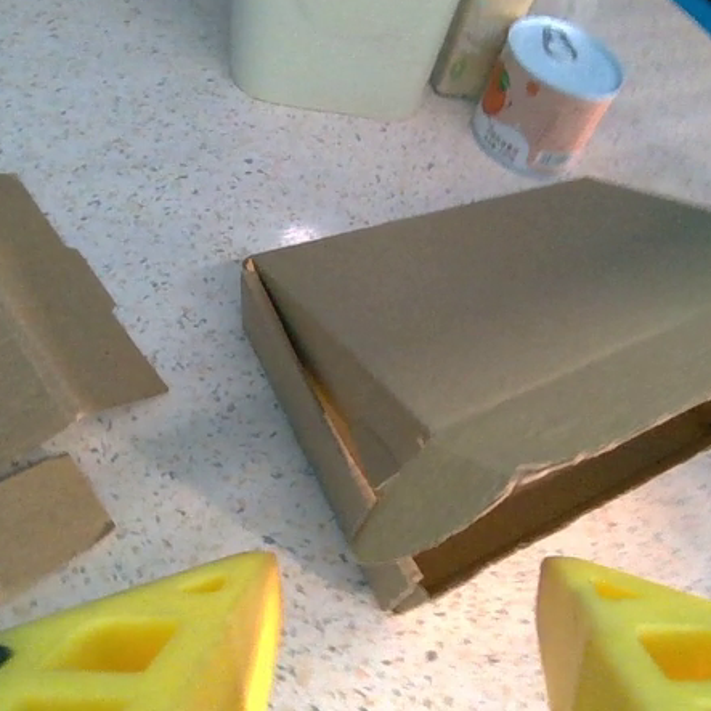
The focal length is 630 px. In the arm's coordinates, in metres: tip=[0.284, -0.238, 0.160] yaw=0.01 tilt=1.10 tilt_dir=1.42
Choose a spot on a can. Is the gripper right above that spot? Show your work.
Can: at (544, 97)
Going straight down, the gripper lands at: (279, 698)
Offset right in the image ≈ 0.107 m
Offset up in the image ≈ 0.302 m
Image right, in the arm's axes = (cos(yaw), sin(yaw)) = (cos(0.01), sin(0.01)) = (1.000, 0.010)
Image up, in the arm's axes = (-sin(yaw), cos(yaw)) = (-0.010, 1.000)
Move = offset right × image right + offset up × image up = 0.107 × (1.000, 0.010) + 0.302 × (-0.010, 1.000) = (0.104, 0.303) m
New position = tip + move = (0.284, -0.238) + (0.104, 0.303) = (0.388, 0.065) m
Length of the move = √(0.104² + 0.303²) = 0.320 m
Lined up (within 0.02 m)? 0.320 ≥ 0.02, so no
